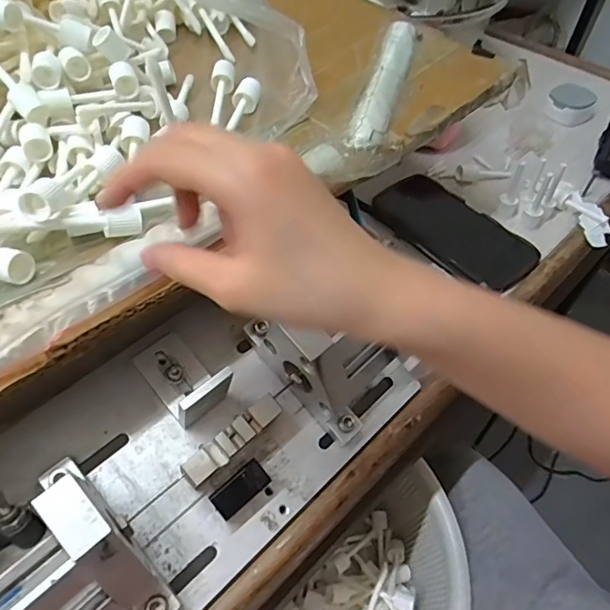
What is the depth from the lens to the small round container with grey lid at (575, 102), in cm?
63.9
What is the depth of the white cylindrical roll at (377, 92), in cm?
38.4
